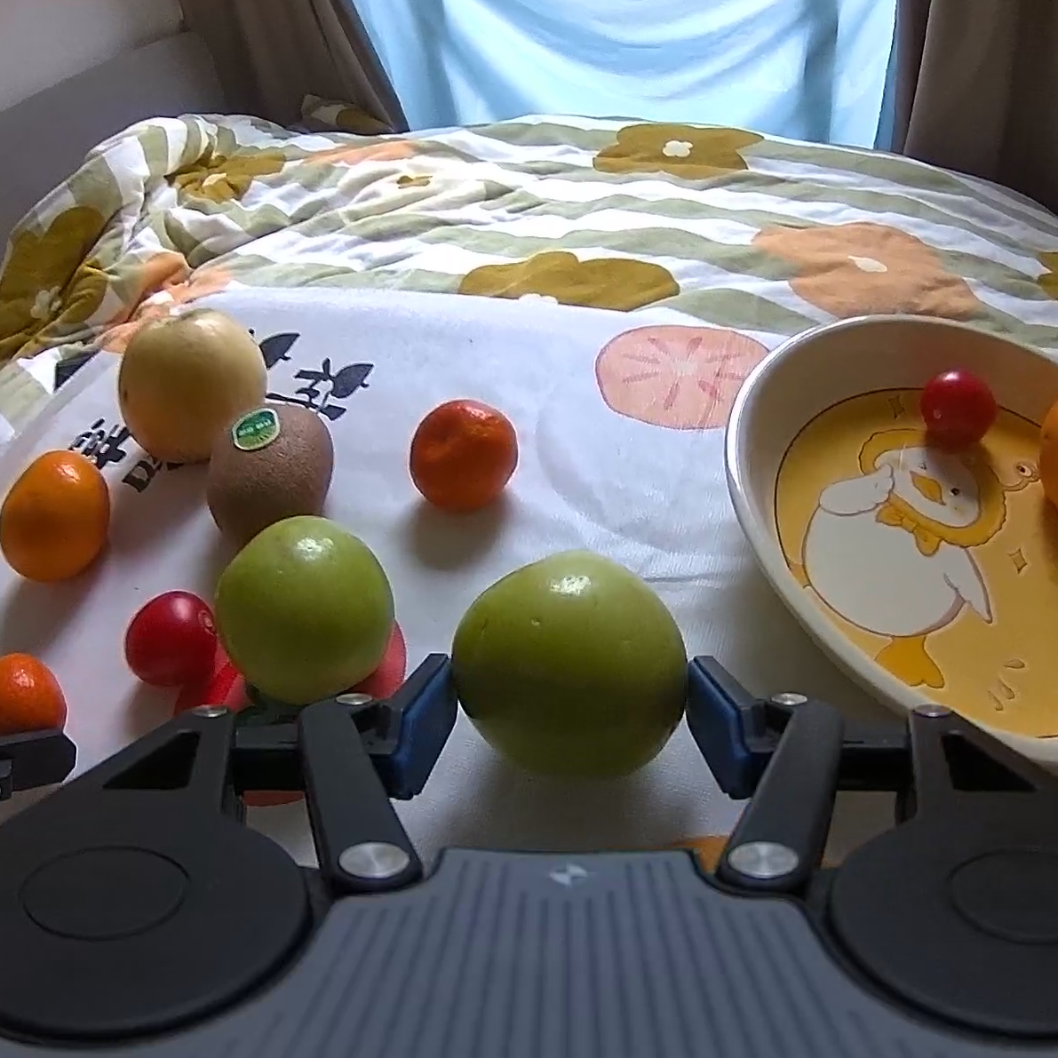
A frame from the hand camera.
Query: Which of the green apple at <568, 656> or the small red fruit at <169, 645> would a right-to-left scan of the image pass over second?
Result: the small red fruit
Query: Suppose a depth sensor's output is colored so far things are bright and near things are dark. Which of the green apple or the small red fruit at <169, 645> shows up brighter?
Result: the small red fruit
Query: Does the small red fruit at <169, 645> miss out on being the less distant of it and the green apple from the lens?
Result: yes
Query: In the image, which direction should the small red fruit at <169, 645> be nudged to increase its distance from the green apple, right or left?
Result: left
